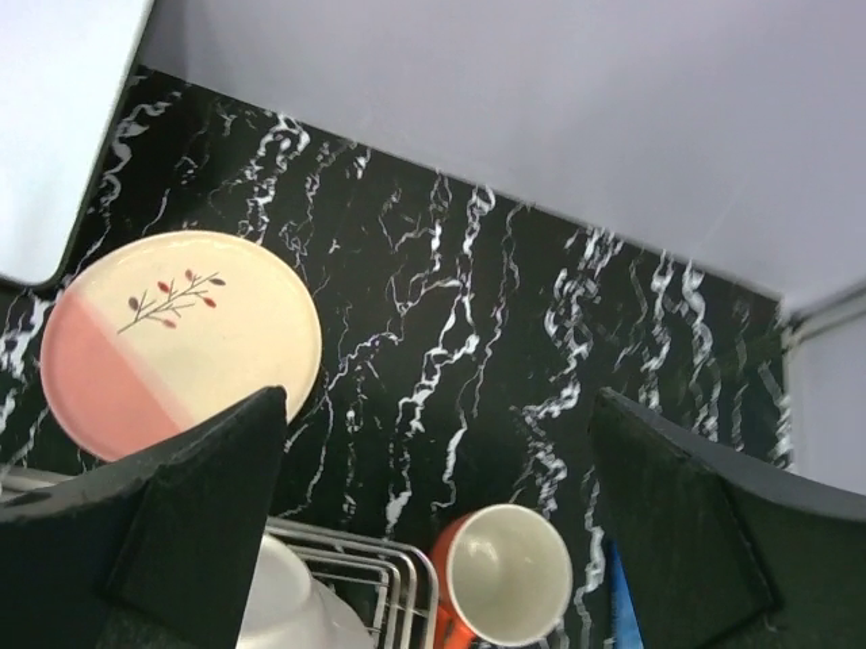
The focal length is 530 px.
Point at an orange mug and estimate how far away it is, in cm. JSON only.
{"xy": [501, 560], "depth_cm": 41.2}
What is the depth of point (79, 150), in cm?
40.8
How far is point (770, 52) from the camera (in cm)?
38.0
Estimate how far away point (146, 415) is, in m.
0.40
